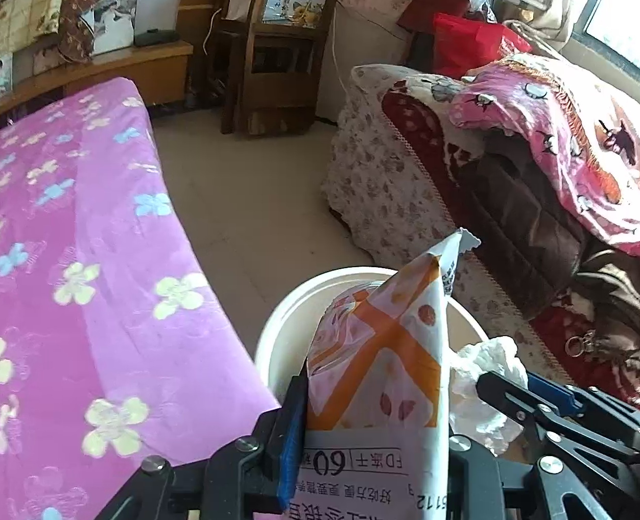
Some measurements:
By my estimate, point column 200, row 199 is 944 mm from the camera.
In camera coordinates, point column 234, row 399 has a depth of 150 mm.
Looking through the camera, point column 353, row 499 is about 66 mm away.
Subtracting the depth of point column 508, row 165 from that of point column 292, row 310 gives -128 mm.
